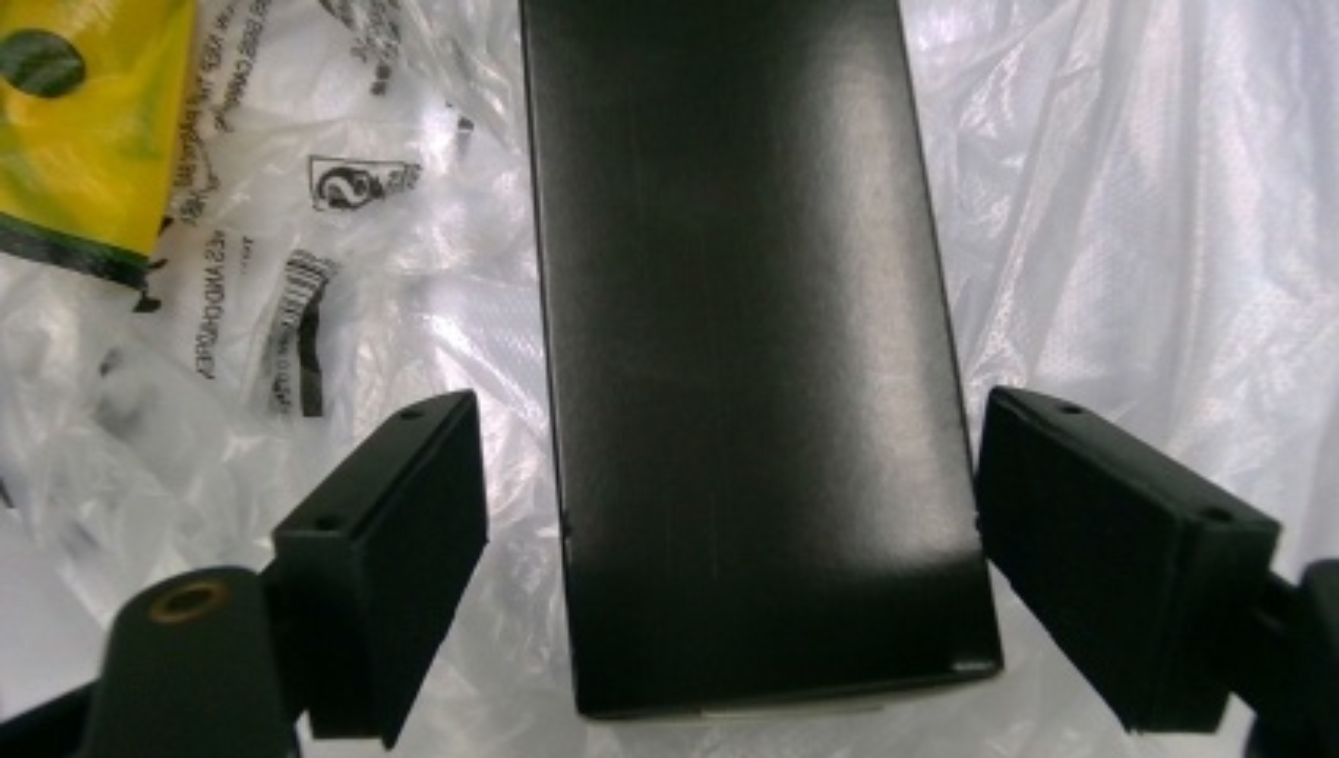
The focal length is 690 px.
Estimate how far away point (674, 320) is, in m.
0.08
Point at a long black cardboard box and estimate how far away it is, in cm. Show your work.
Pixel: (743, 345)
Opposite edges: (546, 363), (949, 325)
Apparent size = √((949 − 546)² + (363 − 325)²) = 405 px
Physical size ≈ 4.6 cm
Depth = focal length × physical size ÷ apparent size = 690 × 4.6 ÷ 405 = 7.8 cm
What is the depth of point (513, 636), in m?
0.12
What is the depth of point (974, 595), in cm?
7.5
